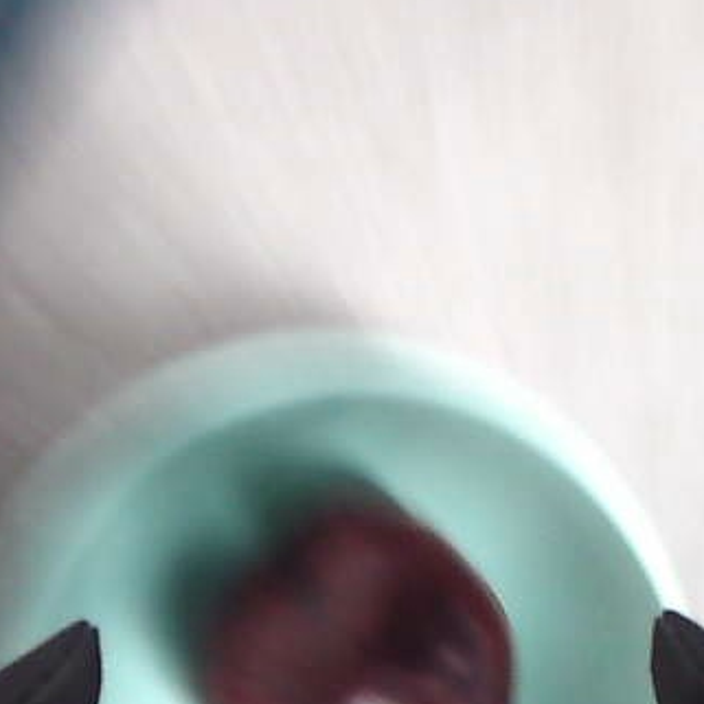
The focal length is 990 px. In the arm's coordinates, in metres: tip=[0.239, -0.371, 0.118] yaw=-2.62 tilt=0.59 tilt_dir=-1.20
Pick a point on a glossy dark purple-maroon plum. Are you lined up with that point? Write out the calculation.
Glossy dark purple-maroon plum: pixel (360, 643)
Going straight down, the gripper lands at: (359, 640)
Error right in the image ~ 0.000 m
Error up in the image ~ 0.000 m
Image right, in the arm's axes = (cos(yaw), sin(yaw)) = (cos(-2.62), sin(-2.62)) = (-0.867, -0.498)
Image up, in the arm's axes = (-sin(yaw), cos(yaw)) = (0.498, -0.867)
Move = error right * image right + error up * image up = 0.000 * (-0.867, -0.498) + 0.000 * (0.498, -0.867) = (0.000, 0.000) m
Goal = tip + move = (0.239, -0.371) + (0.000, 0.000) = (0.239, -0.371) m
Distance to move = sqrt(0.000**2 + 0.000**2) = 0.000 m
Lined up (within 0.02 m)? 0.000 < 0.02, so yes
